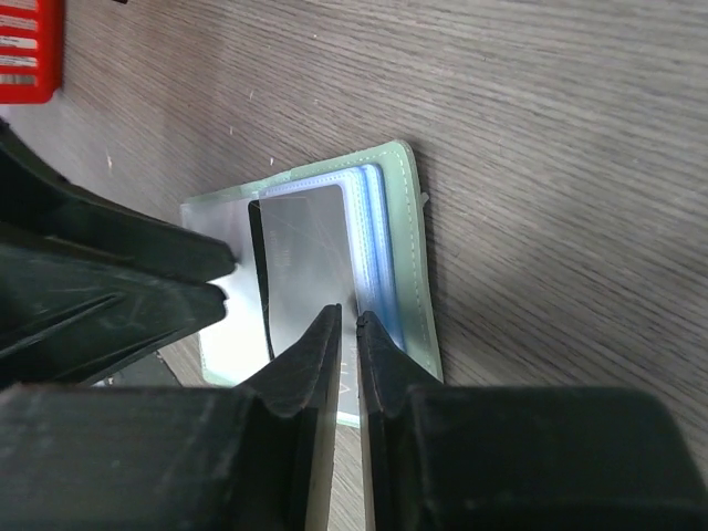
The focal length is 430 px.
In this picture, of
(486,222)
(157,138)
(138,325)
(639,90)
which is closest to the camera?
(639,90)

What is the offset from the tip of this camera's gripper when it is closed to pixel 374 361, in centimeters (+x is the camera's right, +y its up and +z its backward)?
(0.7, -0.3, 5.3)

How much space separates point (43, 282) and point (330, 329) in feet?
0.32

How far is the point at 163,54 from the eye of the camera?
0.792 ft

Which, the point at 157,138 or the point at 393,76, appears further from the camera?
the point at 157,138

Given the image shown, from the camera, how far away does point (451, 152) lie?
0.13 m

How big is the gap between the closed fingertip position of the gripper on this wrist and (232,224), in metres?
0.09

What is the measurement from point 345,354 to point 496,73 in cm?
10.4

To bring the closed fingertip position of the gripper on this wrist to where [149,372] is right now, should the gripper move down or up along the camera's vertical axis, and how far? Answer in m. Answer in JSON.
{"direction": "down", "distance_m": 0.061}

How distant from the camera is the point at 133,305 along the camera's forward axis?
0.500 ft

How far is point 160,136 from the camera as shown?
0.26 m

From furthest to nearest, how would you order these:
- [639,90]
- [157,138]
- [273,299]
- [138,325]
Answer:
[157,138] → [273,299] → [138,325] → [639,90]

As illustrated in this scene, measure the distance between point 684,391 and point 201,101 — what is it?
0.744 feet

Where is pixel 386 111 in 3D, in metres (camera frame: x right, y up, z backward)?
(0.010, 0.051, -0.144)

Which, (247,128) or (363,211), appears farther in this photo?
(247,128)

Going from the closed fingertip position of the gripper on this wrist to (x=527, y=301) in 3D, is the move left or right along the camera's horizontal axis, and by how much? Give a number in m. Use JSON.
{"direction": "right", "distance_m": 0.051}

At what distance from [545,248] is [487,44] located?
0.190 feet

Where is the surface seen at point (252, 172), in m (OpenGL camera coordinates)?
(-0.047, 0.043, -0.199)

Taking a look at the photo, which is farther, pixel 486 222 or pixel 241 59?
pixel 241 59

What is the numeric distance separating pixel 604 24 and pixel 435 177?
56 millimetres

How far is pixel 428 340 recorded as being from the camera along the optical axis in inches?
5.40

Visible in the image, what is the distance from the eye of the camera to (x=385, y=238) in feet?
0.46

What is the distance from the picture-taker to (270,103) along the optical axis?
184 millimetres

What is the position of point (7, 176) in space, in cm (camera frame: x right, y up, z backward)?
(-14.2, 3.6, -17.4)

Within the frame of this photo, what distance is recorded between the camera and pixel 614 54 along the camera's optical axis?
0.10 metres

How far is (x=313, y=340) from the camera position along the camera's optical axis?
0.11 meters

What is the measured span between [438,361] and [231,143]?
0.464ft
